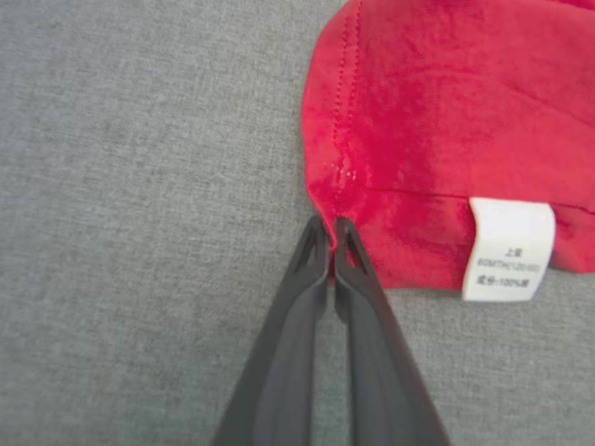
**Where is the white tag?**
The white tag is attached to the edge of the red garment.

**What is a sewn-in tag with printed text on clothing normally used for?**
Showing size and fabric details

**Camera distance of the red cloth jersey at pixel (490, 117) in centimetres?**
9.5 cm

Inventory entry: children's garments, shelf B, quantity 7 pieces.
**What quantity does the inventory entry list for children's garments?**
The entry lists 7 pieces.

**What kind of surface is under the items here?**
A grey fabric surface

